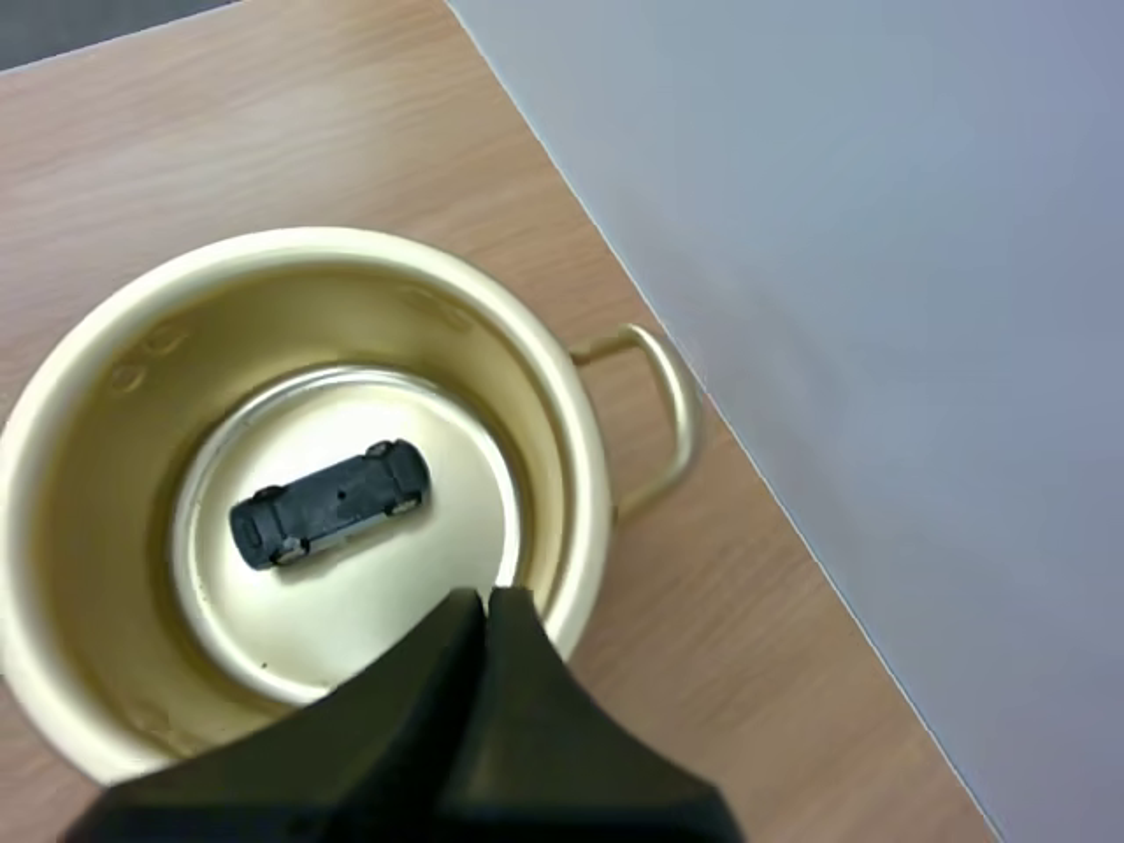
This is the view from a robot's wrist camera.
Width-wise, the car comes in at 2.5 cm.
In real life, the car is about 6.8 cm long.
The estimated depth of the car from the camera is 23.9 cm.
